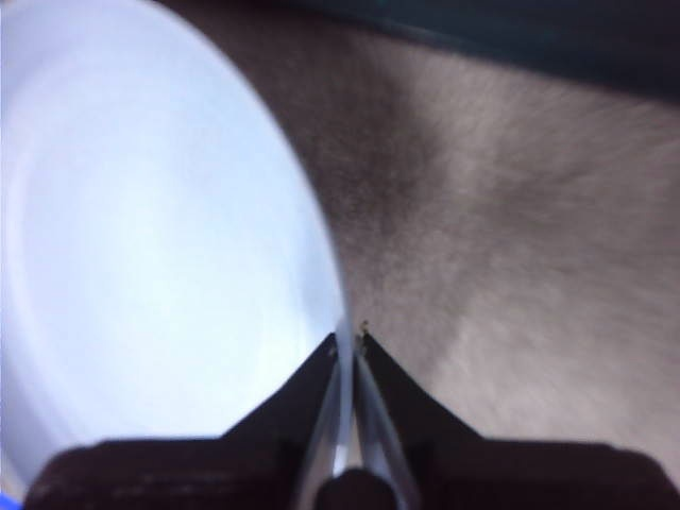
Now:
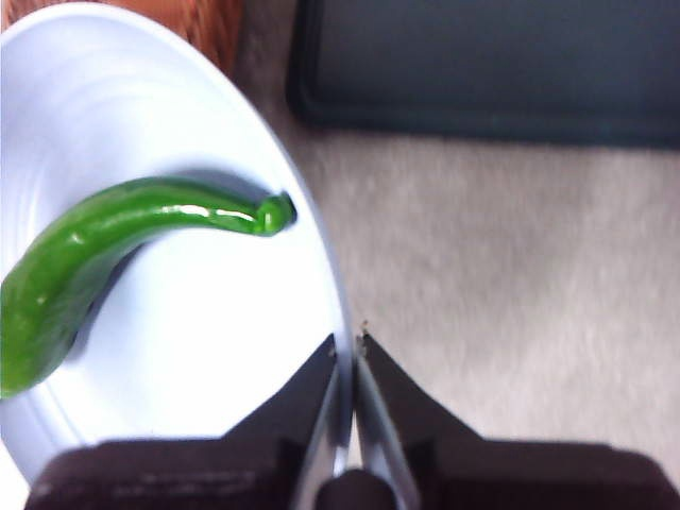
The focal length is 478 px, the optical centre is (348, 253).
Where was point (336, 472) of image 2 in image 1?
moved
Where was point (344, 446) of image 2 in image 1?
moved
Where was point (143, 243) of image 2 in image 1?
out of view
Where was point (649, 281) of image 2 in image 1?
[547, 278]
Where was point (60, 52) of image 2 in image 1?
out of view
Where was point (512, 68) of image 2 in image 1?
out of view
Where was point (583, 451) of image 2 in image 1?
on the gripper
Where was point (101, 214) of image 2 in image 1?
out of view
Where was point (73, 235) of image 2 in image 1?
out of view
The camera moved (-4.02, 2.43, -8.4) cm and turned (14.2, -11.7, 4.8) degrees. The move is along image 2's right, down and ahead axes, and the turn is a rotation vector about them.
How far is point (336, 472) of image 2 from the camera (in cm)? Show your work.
Match in image 1: it moved, so can't triangulate
Depth: about 11.5 cm
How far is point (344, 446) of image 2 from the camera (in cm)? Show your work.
Match in image 1: it moved, so can't triangulate
Depth: about 11.7 cm
